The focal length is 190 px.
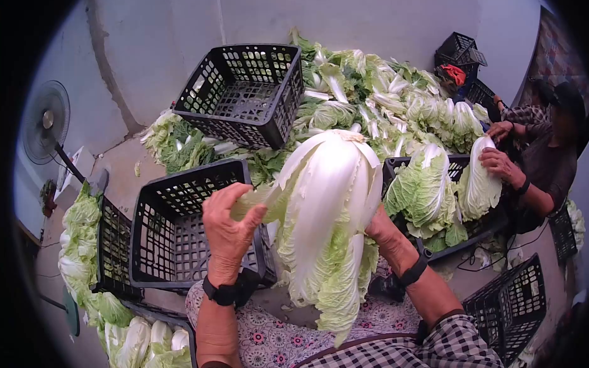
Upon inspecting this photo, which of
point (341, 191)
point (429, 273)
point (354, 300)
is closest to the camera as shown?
point (341, 191)

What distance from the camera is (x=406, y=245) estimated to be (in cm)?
24.9

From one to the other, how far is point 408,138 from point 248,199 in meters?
0.970

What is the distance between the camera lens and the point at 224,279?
0.769 ft

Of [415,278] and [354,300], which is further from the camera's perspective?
[415,278]

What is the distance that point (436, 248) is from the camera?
0.472m

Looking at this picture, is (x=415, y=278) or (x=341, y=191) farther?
(x=415, y=278)

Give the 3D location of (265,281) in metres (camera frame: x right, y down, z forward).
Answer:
(-0.104, 0.324, 0.586)

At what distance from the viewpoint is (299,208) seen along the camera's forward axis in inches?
8.08

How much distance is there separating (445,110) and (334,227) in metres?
1.167

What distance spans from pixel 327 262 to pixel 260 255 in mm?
243

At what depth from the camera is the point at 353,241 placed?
0.639 feet

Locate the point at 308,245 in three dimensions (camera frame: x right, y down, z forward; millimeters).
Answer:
(15, 70, 214)

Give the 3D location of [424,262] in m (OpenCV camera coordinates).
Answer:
(0.204, 0.125, 0.238)

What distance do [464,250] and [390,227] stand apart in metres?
0.743

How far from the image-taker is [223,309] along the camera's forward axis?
0.232 metres

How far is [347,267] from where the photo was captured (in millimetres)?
199

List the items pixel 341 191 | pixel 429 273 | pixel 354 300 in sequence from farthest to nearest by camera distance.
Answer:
pixel 429 273 > pixel 354 300 > pixel 341 191

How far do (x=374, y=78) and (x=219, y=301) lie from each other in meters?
1.414

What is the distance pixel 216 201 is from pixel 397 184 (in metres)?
0.393

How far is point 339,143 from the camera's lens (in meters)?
0.190

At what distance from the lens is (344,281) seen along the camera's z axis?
0.654ft

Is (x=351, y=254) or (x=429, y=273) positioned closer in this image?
(x=351, y=254)
